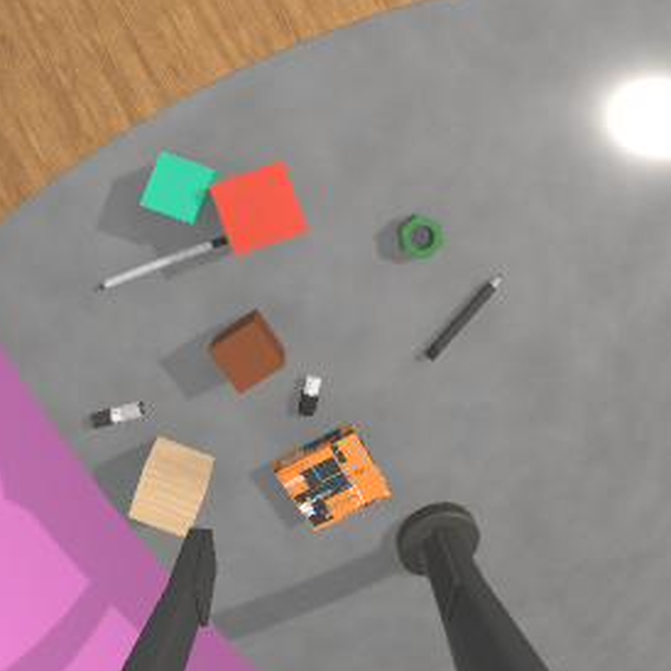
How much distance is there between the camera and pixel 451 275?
1.392 ft

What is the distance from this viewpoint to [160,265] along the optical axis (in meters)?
0.39

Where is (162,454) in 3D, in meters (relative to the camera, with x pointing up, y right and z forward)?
(-0.101, -0.152, 0.414)

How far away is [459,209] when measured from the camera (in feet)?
1.34

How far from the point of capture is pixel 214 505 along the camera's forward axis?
464 mm

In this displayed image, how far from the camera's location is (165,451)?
41.9 cm

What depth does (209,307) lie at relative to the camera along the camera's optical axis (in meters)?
0.41

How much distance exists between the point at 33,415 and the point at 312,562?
2.103ft

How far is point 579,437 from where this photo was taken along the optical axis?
483 mm

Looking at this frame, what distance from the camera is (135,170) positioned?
37.4cm

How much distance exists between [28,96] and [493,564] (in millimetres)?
1308

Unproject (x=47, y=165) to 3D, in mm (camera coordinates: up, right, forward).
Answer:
(429, -652, 1006)
